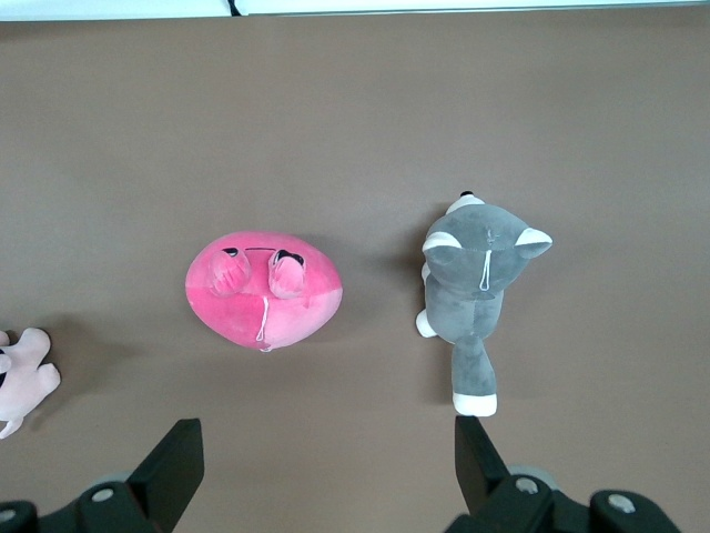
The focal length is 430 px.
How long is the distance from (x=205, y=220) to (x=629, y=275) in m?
0.619

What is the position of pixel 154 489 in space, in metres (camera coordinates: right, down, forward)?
(-0.055, 0.060, 0.115)

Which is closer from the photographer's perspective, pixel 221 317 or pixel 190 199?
pixel 221 317

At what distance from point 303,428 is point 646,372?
51.2 centimetres

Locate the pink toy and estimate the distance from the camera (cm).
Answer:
(265,292), 45.8 cm

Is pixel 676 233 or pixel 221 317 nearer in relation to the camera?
pixel 221 317

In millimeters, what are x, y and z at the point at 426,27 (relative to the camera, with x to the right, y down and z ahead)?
(98, -342, 604)

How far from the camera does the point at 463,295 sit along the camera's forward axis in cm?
51.0

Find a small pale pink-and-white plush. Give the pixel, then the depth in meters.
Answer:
(20,383), 0.554 meters

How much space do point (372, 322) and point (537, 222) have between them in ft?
0.914

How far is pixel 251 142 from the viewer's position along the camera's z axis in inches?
23.86

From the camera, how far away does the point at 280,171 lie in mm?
608

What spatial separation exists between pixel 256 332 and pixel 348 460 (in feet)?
0.902

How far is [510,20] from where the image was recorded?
23.85 inches

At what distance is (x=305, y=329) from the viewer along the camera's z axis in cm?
51.4

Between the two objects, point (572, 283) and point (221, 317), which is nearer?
point (221, 317)

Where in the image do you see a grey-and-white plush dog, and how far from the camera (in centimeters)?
(479, 283), 48.1 centimeters

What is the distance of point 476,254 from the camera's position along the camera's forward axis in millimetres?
462

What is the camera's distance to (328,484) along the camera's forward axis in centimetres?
62.9

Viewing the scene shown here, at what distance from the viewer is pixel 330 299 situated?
526 mm
